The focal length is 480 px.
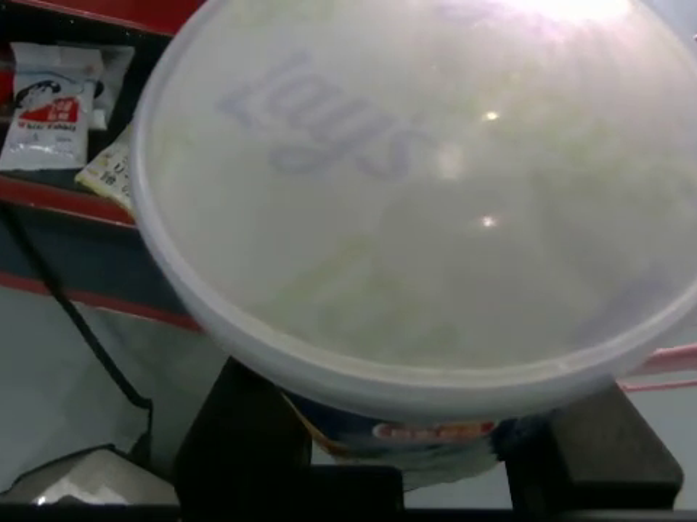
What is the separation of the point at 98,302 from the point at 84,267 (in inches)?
3.42

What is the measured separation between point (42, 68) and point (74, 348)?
641 mm

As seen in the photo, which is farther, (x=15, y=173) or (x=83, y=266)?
(x=83, y=266)

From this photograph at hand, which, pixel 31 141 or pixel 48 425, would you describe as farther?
pixel 48 425

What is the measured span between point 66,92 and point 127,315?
56.4 centimetres

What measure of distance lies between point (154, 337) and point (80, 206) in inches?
18.72

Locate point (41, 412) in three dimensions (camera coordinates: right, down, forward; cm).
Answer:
(-68.9, 34.1, 108.3)

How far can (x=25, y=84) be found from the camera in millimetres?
779

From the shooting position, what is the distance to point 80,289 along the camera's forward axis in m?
1.114

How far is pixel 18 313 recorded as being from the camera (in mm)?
1148

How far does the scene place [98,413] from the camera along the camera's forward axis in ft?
3.564

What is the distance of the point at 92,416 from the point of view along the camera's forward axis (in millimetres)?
1084

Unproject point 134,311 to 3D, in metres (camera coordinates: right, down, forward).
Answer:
(-0.499, 0.117, 1.121)

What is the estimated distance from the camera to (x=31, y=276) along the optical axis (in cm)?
111.7

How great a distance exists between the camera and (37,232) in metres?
1.145

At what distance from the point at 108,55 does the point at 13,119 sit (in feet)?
0.617

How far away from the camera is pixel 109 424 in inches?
42.51

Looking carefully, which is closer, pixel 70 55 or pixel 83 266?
pixel 70 55

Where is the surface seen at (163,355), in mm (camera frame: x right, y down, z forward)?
(-441, 227, 1145)

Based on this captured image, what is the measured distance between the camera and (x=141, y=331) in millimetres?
1158

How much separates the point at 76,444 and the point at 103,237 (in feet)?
1.546
